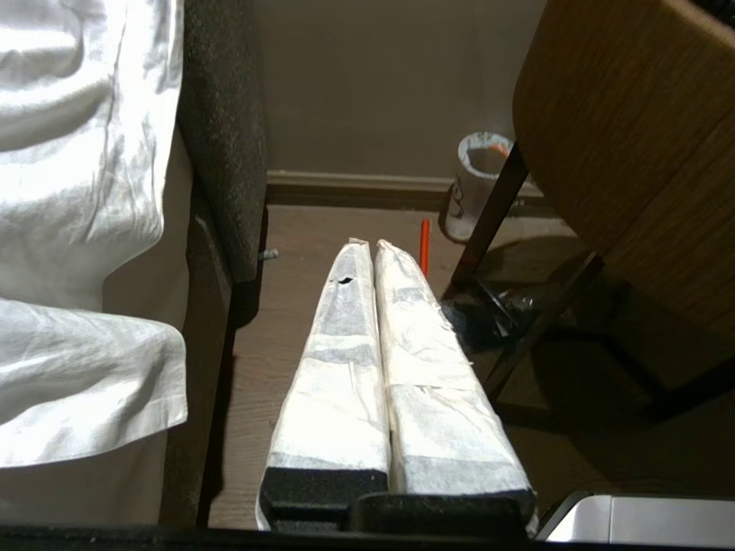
When you look at this picture and think about how far things are from the camera, which would you say is nearer, pixel (581, 183) or pixel (276, 327)? Reply in plain English.
Answer: Pixel (581, 183), it seems.
Depth order question: does pixel (466, 229) come after pixel (487, 99) going away from the camera?
Answer: Yes.
what depth is the paper cup at (476, 184) at
Reply in plain English.
Answer: 80.1 cm or so.
Tell me the distance from the camera to pixel (507, 82). Reply in plain English.
Answer: Approximately 74.5 cm.
How far into the scene is pixel (479, 59), counting from the camera? Reply in plain English.
Answer: 70.9 cm.
